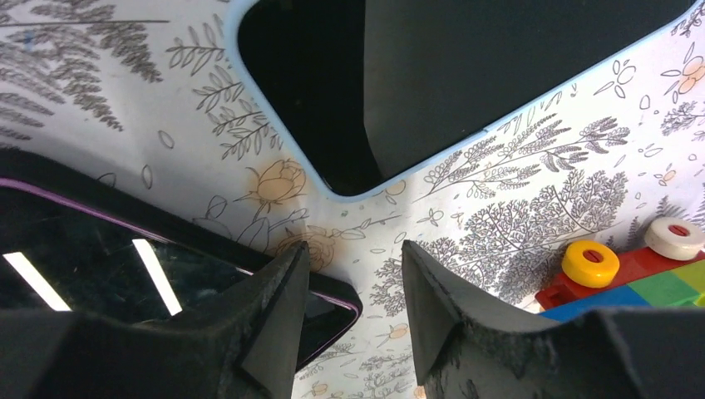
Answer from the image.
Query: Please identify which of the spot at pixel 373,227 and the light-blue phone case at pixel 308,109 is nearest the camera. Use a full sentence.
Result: In this photo, of the spot at pixel 373,227 and the light-blue phone case at pixel 308,109, the one closer to the camera is the light-blue phone case at pixel 308,109.
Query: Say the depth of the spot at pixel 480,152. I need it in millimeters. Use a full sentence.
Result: The distance between the lens and the spot at pixel 480,152 is 151 millimeters.
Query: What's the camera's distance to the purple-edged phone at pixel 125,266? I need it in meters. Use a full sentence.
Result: The estimated depth of the purple-edged phone at pixel 125,266 from the camera is 0.123 meters.
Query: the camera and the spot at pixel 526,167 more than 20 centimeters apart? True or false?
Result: false
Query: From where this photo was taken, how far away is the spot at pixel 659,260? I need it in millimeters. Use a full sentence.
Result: Looking through the camera, the spot at pixel 659,260 is about 221 millimeters away.
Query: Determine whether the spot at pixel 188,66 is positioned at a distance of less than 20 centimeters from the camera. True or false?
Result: true
